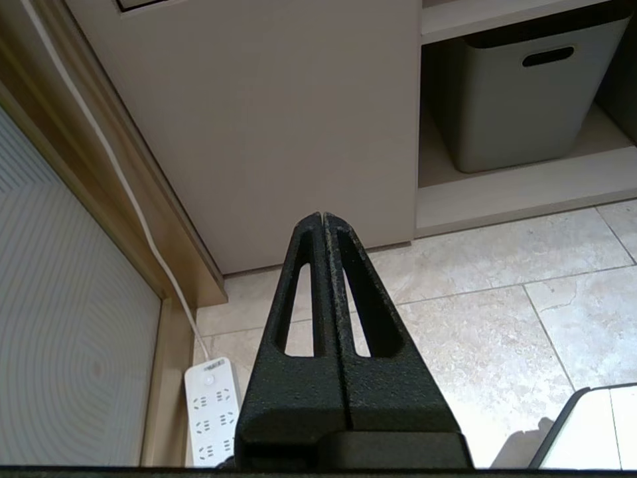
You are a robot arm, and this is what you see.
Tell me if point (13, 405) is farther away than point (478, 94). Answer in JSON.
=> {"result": false}
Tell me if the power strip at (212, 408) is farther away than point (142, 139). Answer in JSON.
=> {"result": true}
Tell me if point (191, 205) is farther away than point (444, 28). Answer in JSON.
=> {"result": true}
